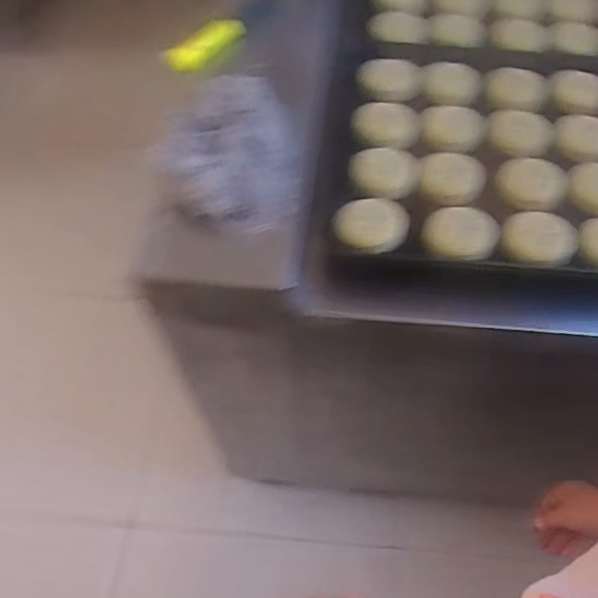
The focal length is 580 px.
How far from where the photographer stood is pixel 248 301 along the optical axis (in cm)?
64.0

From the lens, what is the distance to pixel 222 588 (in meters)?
1.362

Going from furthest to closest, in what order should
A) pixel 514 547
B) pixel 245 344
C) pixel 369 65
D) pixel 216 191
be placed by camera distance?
pixel 514 547 → pixel 369 65 → pixel 245 344 → pixel 216 191

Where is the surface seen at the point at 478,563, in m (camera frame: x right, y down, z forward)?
(0.402, 0.591, 1.278)

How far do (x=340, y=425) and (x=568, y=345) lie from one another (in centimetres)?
41.1

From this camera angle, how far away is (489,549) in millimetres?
1282

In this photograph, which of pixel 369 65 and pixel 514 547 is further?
pixel 514 547

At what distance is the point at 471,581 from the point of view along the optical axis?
1273 millimetres

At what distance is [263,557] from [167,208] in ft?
3.215

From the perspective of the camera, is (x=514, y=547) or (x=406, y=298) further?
(x=514, y=547)

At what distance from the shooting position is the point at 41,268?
6.518 feet

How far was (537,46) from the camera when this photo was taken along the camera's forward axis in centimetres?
87.7

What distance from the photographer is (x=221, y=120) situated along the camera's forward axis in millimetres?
666

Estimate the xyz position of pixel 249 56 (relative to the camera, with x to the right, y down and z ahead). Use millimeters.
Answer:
(-69, -342, 824)

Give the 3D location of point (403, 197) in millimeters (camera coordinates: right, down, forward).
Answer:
(129, -124, 702)

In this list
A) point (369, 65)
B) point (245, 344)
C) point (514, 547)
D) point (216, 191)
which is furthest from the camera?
point (514, 547)

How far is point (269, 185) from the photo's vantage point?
0.683 m

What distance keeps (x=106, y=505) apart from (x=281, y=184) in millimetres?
1019

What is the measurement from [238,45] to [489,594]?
3.978 ft

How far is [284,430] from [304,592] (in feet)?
1.796

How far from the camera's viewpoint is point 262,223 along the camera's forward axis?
67.1 centimetres

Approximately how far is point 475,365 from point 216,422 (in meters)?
0.463

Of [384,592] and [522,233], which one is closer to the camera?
[522,233]
